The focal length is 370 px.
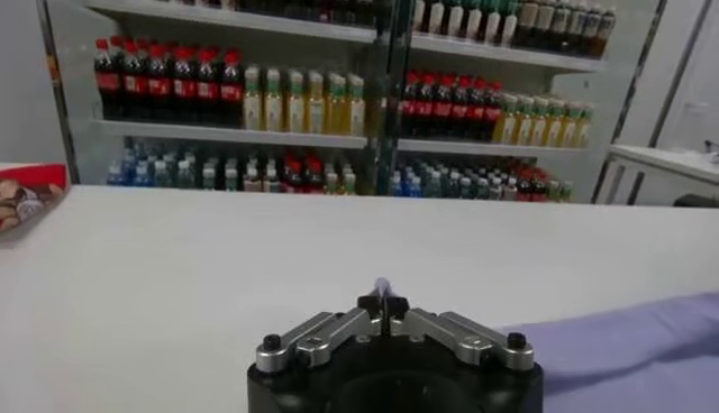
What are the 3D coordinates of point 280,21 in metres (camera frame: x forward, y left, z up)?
(1.152, 0.248, 0.595)

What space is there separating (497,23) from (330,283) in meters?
1.326

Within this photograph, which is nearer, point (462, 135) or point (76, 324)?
point (76, 324)

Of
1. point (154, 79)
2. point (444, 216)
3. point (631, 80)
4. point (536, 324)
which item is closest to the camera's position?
point (536, 324)

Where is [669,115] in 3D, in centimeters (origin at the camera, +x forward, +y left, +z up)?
(229.8, -193.8, 61.0)

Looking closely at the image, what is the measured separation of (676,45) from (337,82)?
214.3 cm

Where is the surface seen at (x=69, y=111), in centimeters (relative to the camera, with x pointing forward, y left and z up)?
(105.3, 83.4, 28.9)

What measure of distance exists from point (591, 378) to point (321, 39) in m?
1.473

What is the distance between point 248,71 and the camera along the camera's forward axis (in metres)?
1.204

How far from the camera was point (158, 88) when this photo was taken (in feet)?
3.776

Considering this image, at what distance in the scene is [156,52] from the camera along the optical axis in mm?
1147

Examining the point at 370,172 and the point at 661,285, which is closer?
the point at 661,285

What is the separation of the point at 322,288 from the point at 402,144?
3.522 feet

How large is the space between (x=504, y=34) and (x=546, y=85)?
58.6 cm

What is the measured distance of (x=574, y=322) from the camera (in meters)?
0.345

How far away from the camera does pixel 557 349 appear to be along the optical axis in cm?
30.8

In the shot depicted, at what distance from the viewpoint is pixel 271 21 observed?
1.148 metres

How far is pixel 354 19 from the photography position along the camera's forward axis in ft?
4.063

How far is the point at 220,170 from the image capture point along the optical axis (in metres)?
1.382

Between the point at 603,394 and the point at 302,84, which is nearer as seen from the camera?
the point at 603,394

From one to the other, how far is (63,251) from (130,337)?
0.159 m

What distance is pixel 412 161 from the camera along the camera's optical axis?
1644mm

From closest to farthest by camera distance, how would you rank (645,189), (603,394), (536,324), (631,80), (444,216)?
(603,394) → (536,324) → (444,216) → (631,80) → (645,189)
